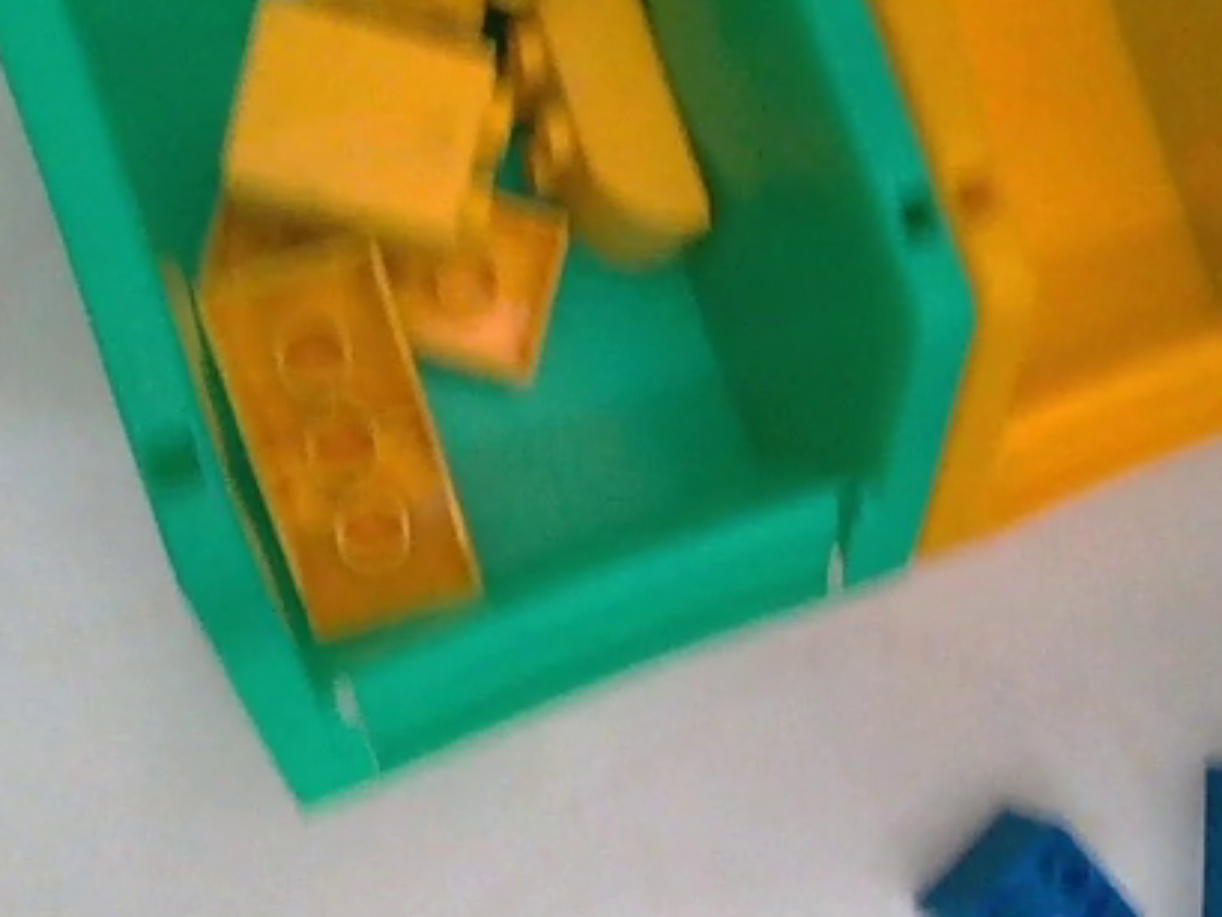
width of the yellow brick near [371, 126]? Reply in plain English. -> 4.3 centimetres, roughly.
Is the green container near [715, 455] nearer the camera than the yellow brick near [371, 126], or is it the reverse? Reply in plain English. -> Going with the yellow brick.
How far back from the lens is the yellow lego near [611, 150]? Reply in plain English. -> Maybe 21.0 centimetres.
